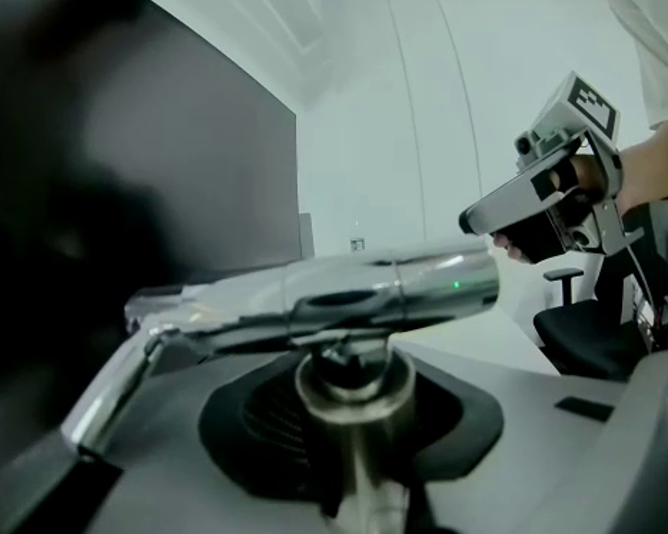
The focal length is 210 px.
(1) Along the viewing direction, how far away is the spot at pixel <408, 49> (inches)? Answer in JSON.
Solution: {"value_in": 29.5}
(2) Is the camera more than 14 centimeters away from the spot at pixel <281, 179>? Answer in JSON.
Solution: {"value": true}
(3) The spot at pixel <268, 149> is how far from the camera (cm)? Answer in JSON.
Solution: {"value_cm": 28.7}
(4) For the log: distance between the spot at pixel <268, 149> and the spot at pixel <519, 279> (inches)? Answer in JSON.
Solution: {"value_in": 48.8}
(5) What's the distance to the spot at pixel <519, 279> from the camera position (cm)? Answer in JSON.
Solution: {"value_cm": 89.4}
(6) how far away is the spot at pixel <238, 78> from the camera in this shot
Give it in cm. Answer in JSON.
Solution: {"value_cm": 19.4}
